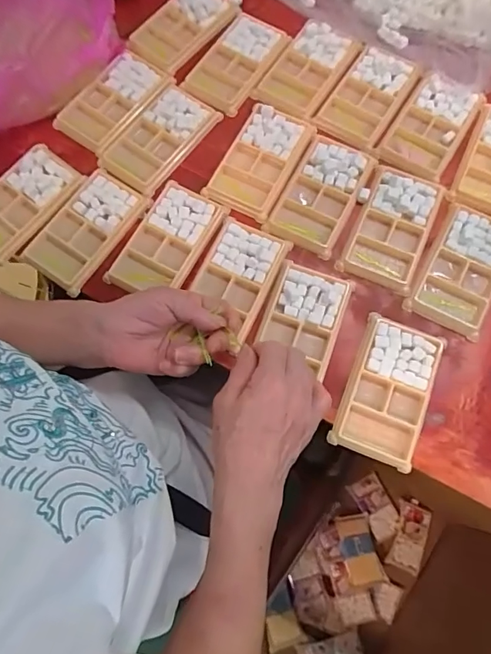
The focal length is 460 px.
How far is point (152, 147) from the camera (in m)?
0.531
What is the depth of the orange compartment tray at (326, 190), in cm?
51.3
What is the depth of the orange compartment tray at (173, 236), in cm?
50.1
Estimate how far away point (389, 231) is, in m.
0.494
